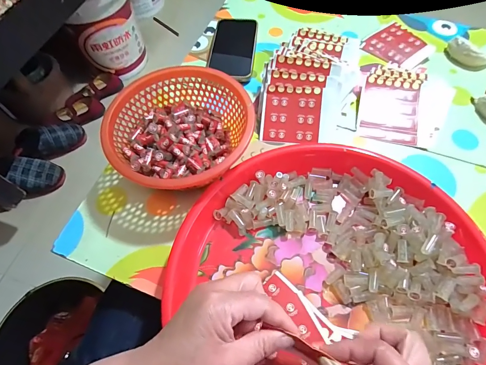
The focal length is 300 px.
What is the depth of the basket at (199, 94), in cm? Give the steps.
Edge pixels: (100, 127), (254, 127)
Real span across the view ≈ 19.4 cm
Span in the image = 254 - 100 = 154 px
Distance = focal length · real span / span in the image = 300 · 19.4 / 154 = 37.8 cm
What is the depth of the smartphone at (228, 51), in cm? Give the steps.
Edge pixels: (242, 19), (242, 83)
Real span across the view ≈ 10.9 cm
Span in the image = 83 - 19 = 64 px
Distance = focal length · real span / span in the image = 300 · 10.9 / 64 = 51.1 cm
